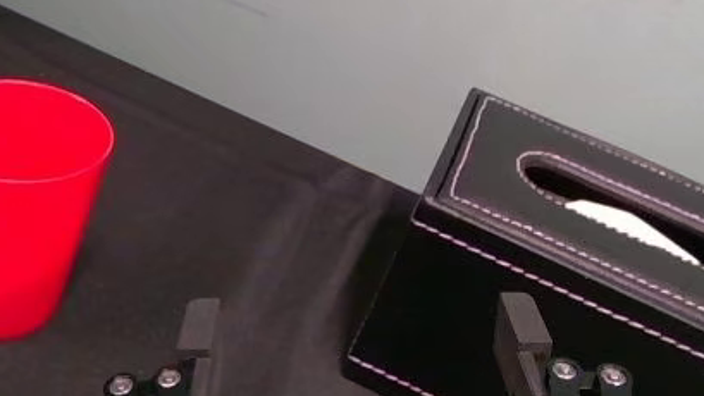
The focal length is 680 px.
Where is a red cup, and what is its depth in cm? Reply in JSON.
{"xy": [12, 152], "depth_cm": 27.2}
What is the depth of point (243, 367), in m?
0.275
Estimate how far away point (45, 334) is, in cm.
26.0
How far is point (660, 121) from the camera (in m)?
0.648
